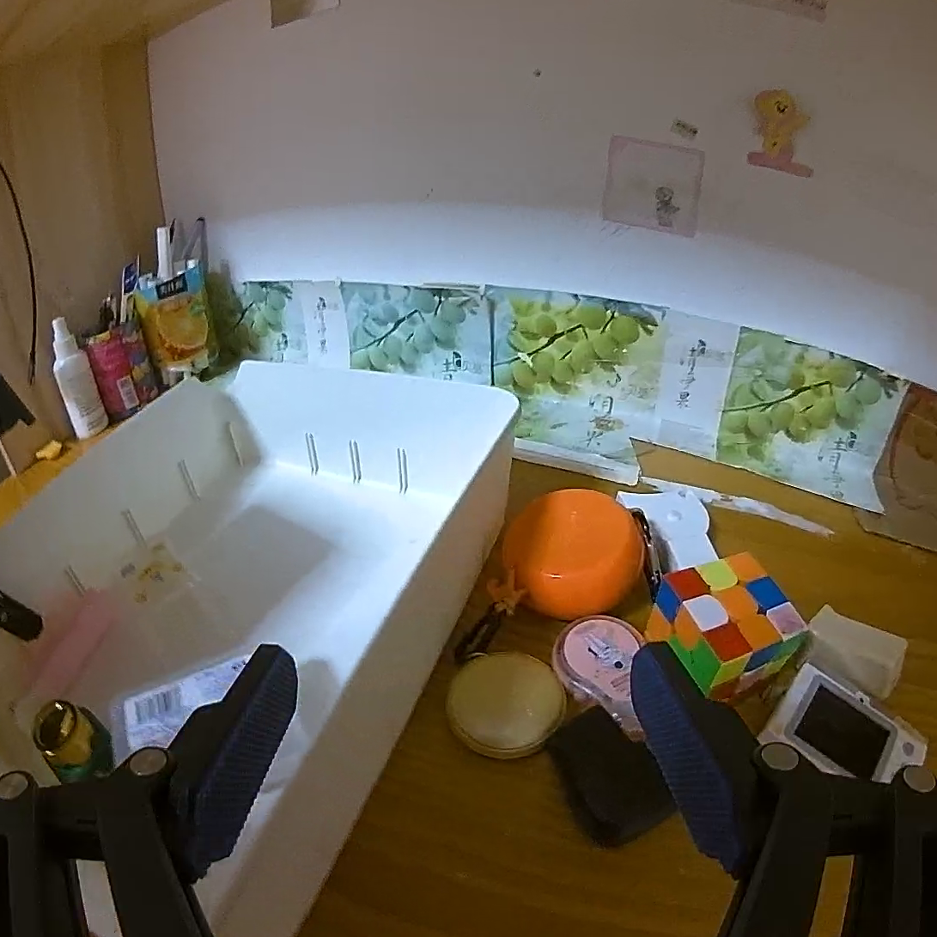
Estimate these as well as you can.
[request] If you read the image row by row starting at the top edge, which of the black pouch or the spray bottle located at column 76, row 384 comes up first?
[reply] the spray bottle
[request] To slide the spray bottle located at column 76, row 384 toward the black pouch, which way do I push it, right or left, from the camera's view?
[reply] right
[request] If a tracker's offset is estimated x minus true x (rightward positive), and it put the estimate on the spray bottle located at column 76, row 384 when the truth was the cream round compact, is the offset negative or positive?
[reply] negative
[request] Which of the black pouch or the colour cube located at column 729, row 616 has the larger y coordinate if y increases downward in the image?
[reply] the black pouch
